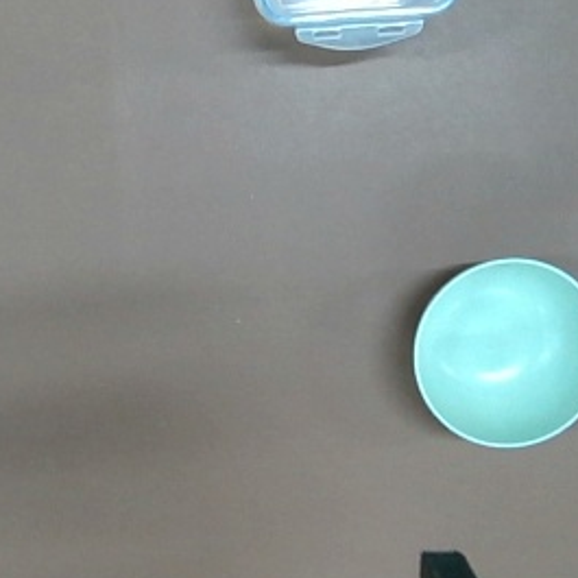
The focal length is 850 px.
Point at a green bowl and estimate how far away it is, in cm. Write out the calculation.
Position in the image: (511, 336)
Edges: (511, 258), (511, 448)
Size in the image = 448 - 258 = 190 px
Real size ≈ 13.9 cm
Depth = focal length × real size / size in the image = 850 × 13.9 / 190 = 62.2 cm
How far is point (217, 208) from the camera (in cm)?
62.7
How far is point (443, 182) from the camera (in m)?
0.623
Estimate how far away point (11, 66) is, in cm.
61.6
